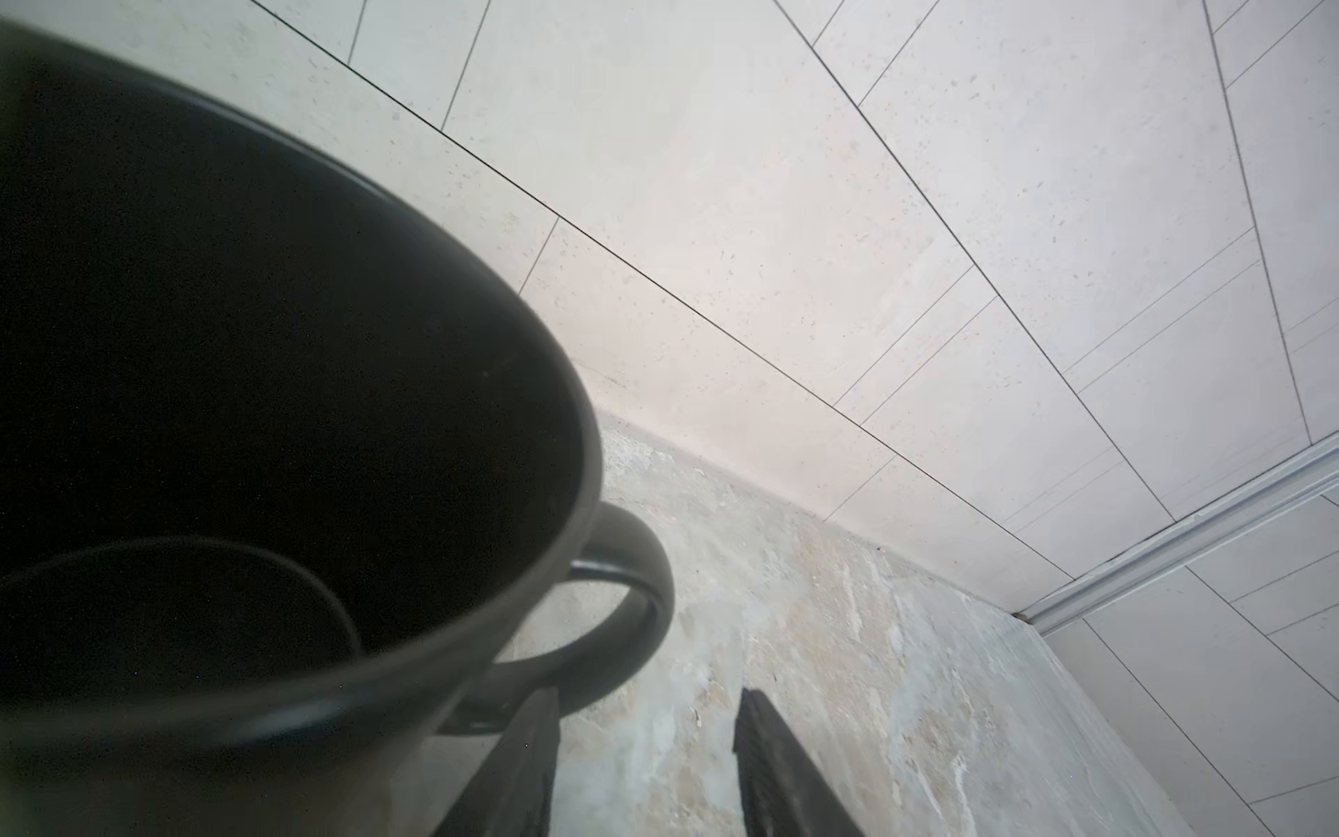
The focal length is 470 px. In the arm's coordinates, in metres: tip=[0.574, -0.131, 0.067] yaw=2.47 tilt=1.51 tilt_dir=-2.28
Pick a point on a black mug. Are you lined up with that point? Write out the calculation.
Black mug: pixel (188, 623)
Going straight down, the gripper lands at: (533, 808)
Error right in the image ≈ -0.086 m
Error up in the image ≈ 0.011 m
Image right, in the arm's axes = (cos(yaw), sin(yaw)) = (cos(2.47), sin(2.47)) = (-0.783, 0.622)
Image up, in the arm's axes = (-sin(yaw), cos(yaw)) = (-0.622, -0.783)
Move = error right × image right + error up × image up = -0.086 × (-0.783, 0.622) + 0.011 × (-0.622, -0.783) = (0.060, -0.062) m
New position = tip + move = (0.574, -0.131) + (0.060, -0.062) = (0.634, -0.193) m
Length of the move = √(0.060² + (-0.062)²) = 0.086 m
Lined up (within 0.02 m)? 0.086 ≥ 0.02, so no
